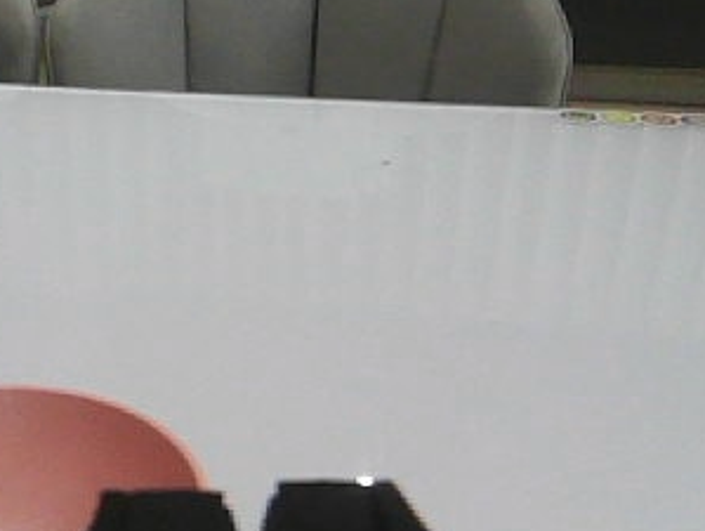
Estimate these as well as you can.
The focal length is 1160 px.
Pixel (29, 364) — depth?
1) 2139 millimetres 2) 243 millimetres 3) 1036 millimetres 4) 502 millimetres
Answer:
4) 502 millimetres
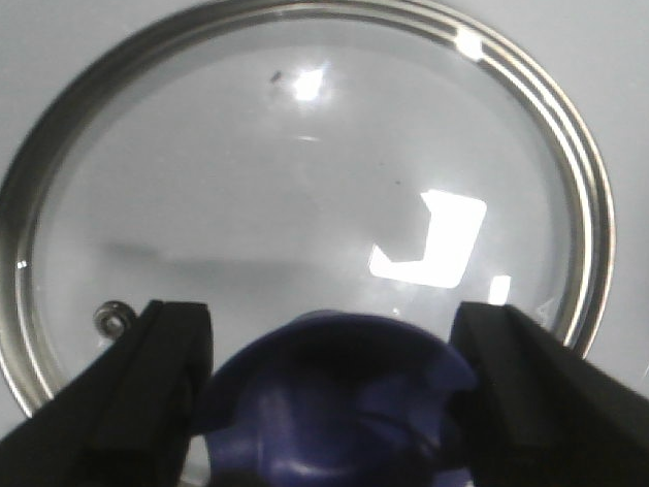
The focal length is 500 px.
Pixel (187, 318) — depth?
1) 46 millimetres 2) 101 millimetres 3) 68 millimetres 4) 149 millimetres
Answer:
2) 101 millimetres
